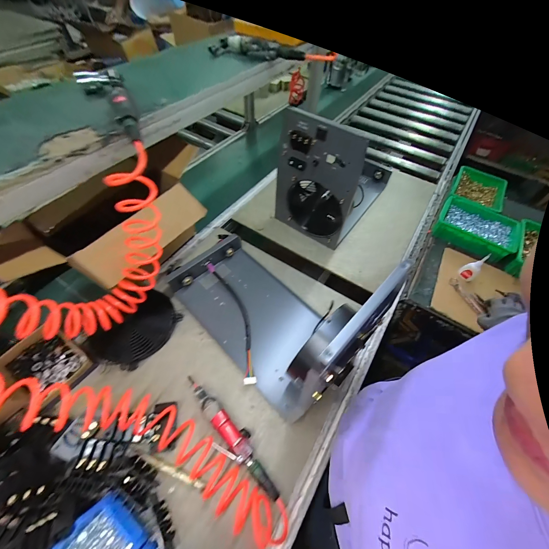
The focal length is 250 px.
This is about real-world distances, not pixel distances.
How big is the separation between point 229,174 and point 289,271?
0.720m

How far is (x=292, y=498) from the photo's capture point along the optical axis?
0.502 meters

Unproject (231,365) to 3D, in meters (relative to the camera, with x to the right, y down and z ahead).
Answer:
(-0.111, 0.233, 0.646)

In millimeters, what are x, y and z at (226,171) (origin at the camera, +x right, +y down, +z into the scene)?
(-238, -507, 1244)

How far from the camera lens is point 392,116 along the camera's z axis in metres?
1.296

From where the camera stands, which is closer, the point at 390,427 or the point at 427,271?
the point at 390,427

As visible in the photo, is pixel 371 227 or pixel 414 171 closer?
pixel 371 227

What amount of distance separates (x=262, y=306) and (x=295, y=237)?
0.286m

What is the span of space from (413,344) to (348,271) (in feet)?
1.612

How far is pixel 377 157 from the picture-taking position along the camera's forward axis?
1158 millimetres

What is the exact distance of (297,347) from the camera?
0.674m

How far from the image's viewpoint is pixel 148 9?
5.847 ft

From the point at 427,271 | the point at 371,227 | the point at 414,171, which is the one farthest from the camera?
the point at 414,171

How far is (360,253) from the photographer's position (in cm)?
84.1

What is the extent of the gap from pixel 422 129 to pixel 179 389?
153.6 cm

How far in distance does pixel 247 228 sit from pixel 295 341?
0.441 m

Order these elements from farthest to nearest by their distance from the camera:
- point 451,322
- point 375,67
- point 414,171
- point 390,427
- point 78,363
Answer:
point 375,67 > point 414,171 > point 451,322 > point 78,363 > point 390,427

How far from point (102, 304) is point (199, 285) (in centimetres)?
26.7

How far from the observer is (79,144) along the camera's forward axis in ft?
1.561

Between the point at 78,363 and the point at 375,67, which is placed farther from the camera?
the point at 375,67

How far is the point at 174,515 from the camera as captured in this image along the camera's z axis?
0.478 meters

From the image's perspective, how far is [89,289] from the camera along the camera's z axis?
29.23 inches

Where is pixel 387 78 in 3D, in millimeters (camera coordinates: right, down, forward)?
(652, -1132, 1461)
